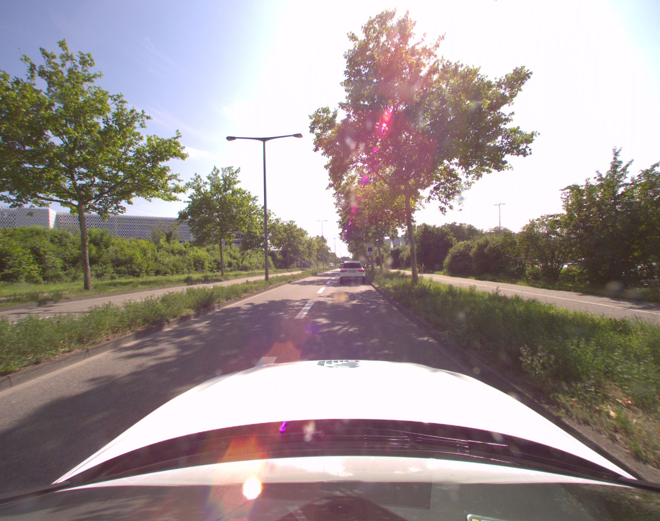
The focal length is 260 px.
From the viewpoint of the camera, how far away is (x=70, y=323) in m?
4.82

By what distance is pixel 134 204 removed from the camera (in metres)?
17.8

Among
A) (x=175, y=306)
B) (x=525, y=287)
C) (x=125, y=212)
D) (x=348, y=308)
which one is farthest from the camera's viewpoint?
(x=125, y=212)

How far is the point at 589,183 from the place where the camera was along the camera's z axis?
1122cm

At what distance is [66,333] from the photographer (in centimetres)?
445

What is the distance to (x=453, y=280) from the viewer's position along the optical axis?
59.1 feet

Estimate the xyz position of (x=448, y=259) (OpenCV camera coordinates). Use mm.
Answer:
(11918, -147, 25732)

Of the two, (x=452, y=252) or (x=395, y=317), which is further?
(x=452, y=252)

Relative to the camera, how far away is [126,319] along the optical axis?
18.9 feet

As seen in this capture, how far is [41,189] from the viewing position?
14.4 metres

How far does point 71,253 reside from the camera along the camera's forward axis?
89.8 ft

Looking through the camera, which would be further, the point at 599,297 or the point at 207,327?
the point at 599,297

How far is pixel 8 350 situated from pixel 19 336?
0.48 metres

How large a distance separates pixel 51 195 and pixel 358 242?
44436 mm

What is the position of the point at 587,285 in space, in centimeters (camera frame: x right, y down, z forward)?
(1095, 104, 1077)

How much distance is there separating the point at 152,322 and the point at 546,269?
57.1 ft

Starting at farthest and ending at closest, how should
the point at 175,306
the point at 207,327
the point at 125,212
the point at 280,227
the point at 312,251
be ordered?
1. the point at 312,251
2. the point at 280,227
3. the point at 125,212
4. the point at 175,306
5. the point at 207,327

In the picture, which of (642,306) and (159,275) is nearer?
(642,306)

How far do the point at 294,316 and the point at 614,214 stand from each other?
1270 centimetres

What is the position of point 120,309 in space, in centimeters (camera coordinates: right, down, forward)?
(-497, 114, 621)

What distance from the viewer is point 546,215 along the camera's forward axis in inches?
515

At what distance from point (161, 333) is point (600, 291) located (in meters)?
14.7

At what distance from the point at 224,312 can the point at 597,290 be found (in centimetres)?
1378
